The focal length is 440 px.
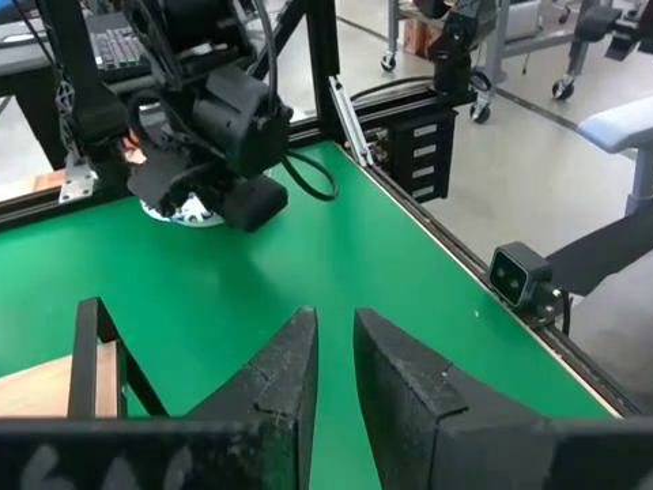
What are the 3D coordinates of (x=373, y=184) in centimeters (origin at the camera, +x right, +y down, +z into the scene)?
(6.6, -8.6, 63.7)

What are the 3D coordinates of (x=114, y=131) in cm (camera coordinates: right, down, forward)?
(-30.4, -16.3, 61.3)

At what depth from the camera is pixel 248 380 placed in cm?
6.8

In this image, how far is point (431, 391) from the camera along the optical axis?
0.07m

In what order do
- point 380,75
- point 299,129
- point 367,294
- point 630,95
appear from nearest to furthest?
point 367,294
point 299,129
point 630,95
point 380,75

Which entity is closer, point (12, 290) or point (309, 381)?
point (309, 381)

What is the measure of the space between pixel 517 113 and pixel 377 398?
10.172 ft

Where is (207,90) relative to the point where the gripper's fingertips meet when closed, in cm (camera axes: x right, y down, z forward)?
(-10.1, -14.8, 24.8)

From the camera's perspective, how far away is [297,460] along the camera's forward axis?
61 mm

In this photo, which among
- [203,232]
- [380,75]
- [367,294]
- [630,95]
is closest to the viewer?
[367,294]

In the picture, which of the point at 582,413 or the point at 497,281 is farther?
the point at 497,281

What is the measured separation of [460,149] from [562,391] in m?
2.33

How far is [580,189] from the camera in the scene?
213.4cm

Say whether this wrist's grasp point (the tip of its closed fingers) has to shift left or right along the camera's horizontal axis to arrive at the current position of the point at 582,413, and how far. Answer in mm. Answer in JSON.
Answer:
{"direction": "right", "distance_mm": 194}

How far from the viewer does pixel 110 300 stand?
48.9 cm

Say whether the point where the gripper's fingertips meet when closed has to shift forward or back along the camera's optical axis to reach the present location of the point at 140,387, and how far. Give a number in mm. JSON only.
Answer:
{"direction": "forward", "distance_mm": 163}

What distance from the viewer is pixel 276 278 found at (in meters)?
0.50

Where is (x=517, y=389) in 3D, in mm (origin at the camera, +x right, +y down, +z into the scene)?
(155, 118, 367)

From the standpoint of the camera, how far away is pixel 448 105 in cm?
82.7

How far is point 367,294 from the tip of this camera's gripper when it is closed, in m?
0.36

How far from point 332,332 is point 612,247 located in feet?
2.26

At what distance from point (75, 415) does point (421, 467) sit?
165mm

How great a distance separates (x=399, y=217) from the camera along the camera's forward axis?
0.57 m

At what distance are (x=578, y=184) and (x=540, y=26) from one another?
122.3cm

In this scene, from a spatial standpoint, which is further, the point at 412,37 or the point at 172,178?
the point at 412,37

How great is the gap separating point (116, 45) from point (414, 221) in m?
0.97

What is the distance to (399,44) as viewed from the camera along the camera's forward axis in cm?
395.0
